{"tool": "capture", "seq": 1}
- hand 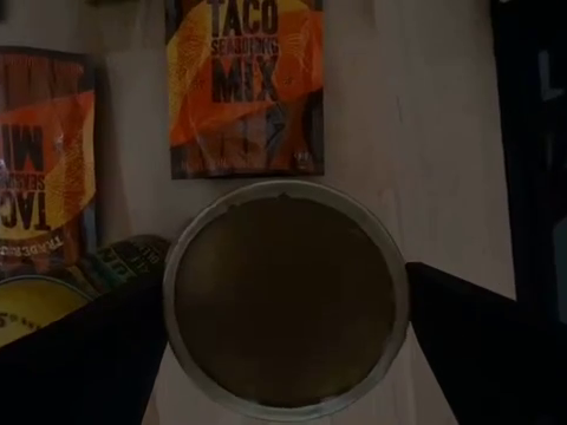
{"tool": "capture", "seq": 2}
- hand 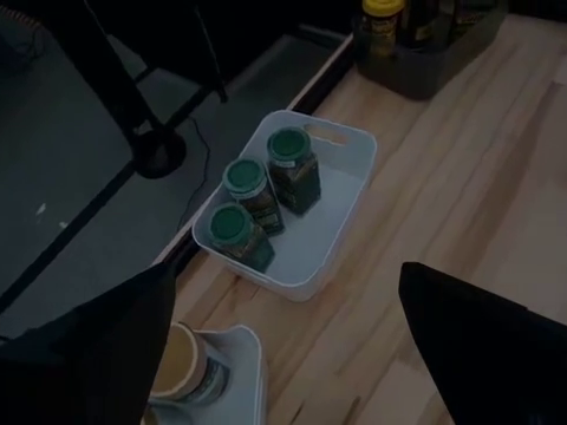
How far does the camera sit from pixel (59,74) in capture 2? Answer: Somewhere near 2109 mm.
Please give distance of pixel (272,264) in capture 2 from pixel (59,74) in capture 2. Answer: Approximately 2267 mm.
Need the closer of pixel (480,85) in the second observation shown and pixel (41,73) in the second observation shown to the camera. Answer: Pixel (480,85) in the second observation shown is nearer.
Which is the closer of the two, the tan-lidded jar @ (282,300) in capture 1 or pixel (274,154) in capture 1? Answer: The nearer one is the tan-lidded jar @ (282,300) in capture 1.
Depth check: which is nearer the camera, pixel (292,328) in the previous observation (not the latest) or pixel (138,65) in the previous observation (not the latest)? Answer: That's pixel (292,328) in the previous observation (not the latest).
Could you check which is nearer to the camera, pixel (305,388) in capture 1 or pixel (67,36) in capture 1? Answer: Pixel (305,388) in capture 1 sits closer.
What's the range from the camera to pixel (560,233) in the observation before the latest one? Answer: Roughly 205 mm.
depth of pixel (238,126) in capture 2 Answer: I'd say 1692 mm.
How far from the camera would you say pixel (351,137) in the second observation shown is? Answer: It's about 436 mm away.
